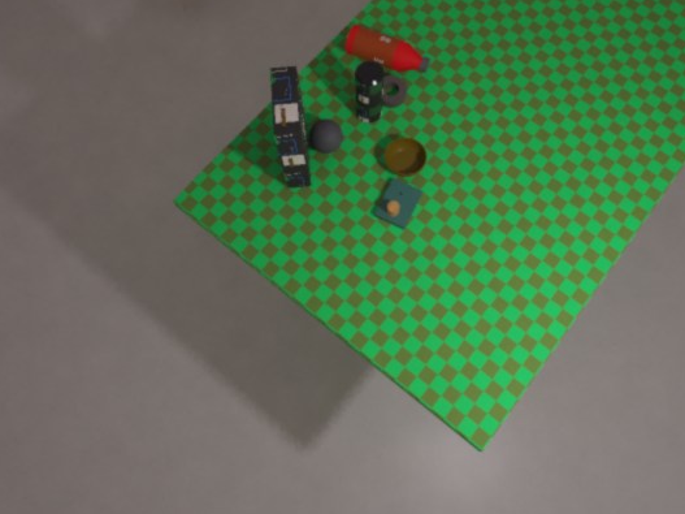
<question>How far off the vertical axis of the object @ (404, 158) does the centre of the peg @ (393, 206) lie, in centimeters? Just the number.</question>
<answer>11.1</answer>
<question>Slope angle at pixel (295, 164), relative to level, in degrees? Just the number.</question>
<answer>90</answer>
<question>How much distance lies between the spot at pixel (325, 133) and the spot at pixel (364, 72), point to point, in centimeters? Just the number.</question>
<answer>13.2</answer>
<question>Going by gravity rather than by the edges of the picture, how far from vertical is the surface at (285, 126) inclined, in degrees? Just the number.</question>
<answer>90</answer>
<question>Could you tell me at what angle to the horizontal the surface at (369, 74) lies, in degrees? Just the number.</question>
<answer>1</answer>
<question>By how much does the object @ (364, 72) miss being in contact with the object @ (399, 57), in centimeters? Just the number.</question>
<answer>7.4</answer>
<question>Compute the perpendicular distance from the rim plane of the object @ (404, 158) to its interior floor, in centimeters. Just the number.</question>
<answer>2.6</answer>
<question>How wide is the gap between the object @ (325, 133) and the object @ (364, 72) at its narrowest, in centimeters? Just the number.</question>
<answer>5.2</answer>
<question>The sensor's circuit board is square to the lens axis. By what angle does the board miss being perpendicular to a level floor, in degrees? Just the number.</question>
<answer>71</answer>
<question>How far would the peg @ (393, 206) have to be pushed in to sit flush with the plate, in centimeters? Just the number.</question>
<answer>2.1</answer>
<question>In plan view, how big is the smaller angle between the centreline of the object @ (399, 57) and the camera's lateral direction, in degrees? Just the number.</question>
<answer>24</answer>
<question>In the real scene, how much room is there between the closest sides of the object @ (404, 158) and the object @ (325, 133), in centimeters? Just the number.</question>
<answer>8.6</answer>
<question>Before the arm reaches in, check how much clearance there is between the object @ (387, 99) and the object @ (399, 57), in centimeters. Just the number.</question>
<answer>1.2</answer>
